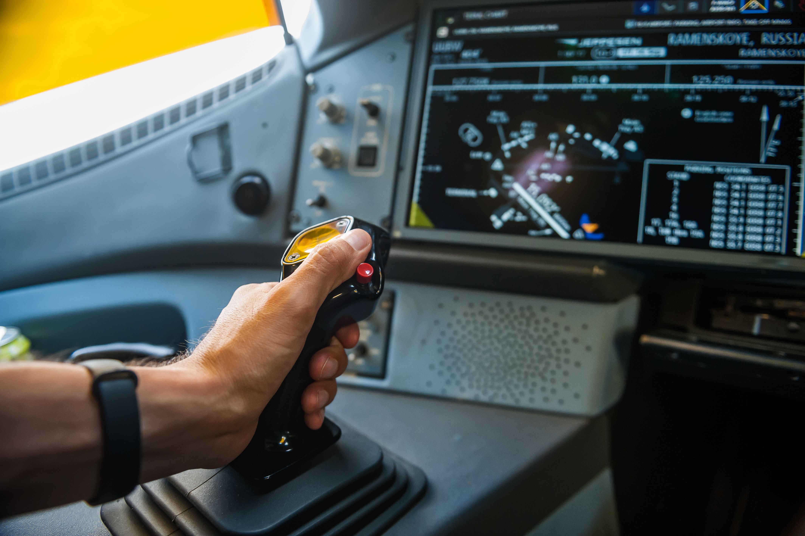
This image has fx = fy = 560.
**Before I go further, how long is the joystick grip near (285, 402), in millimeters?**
Probably 169 mm.

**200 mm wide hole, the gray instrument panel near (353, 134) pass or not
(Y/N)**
Y

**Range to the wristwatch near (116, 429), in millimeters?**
Around 256 mm.

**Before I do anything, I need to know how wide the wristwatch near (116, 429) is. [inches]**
Around 0.6 in, I'd say.

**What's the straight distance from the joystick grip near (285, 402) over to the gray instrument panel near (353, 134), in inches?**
Looks like 12.6 in.

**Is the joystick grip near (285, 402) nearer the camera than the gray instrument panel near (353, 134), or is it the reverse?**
It looks like the joystick grip is nearer.

